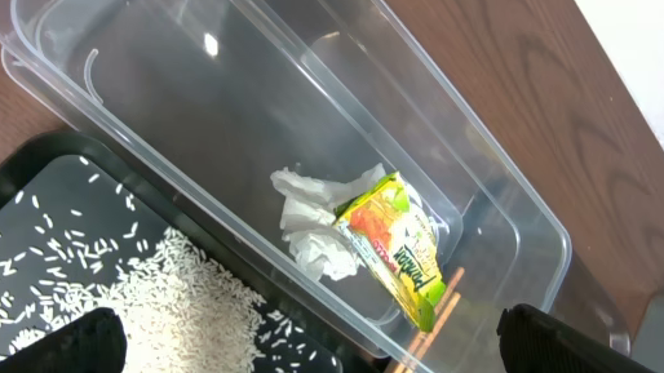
Estimate the camera's range to pixel column 91, row 270. (Unit: cm)

About 23.3 centimeters.

Estimate the camera's range to pixel column 315, row 201. (Unit: cm)

About 27.2 centimeters.

Estimate the camera's range to pixel column 242, row 325. (Unit: cm)

About 27.8 centimeters.

Estimate the camera's range to pixel column 32, row 35. (Unit: cm)

About 21.6 centimeters.

Estimate the camera's range to pixel column 9, row 323. (Unit: cm)

About 21.4 centimeters.

Estimate the camera's range to pixel column 233, row 177. (Unit: cm)

About 27.3 centimeters.

Give me the range from the camera to pixel column 324, row 371. (Unit: cm)

About 31.1 centimeters.

Please compute the straight-line distance between pixel column 242, row 325 and pixel column 315, row 201. (Unit: cm)

About 9.7 centimeters.

